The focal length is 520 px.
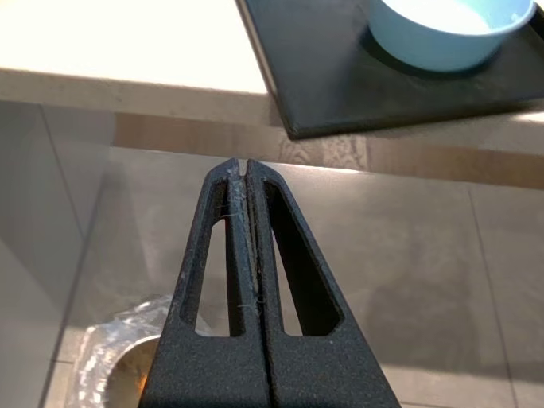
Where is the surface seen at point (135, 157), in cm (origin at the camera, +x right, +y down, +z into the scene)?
(-36.0, -12.2, 132.9)

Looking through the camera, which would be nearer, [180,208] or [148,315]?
[148,315]

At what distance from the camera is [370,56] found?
426 mm

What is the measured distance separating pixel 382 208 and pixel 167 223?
544 mm

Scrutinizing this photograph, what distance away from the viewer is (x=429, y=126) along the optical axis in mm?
424

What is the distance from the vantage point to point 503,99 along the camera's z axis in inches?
15.77

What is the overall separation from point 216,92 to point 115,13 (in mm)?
121

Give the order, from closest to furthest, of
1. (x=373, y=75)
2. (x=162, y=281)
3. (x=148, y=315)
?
(x=373, y=75) < (x=148, y=315) < (x=162, y=281)

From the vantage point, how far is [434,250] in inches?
52.04

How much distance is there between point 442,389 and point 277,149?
0.694m

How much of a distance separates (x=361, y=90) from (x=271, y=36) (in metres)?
0.087

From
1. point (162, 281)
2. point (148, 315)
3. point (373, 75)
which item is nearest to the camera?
point (373, 75)

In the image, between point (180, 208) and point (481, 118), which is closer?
point (481, 118)

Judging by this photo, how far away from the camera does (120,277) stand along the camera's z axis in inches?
44.89

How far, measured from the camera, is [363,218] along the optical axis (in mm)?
1341

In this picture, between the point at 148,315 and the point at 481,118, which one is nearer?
the point at 481,118

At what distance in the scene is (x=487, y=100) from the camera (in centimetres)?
41.4

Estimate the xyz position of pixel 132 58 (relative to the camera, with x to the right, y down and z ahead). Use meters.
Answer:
(-0.110, -0.114, 0.395)

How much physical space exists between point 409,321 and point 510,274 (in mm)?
294

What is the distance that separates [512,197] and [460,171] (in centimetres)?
14.2

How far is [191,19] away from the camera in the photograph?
431 mm

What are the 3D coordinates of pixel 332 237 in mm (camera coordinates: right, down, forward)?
(140, 83, 1297)

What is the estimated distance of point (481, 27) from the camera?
44.7 centimetres
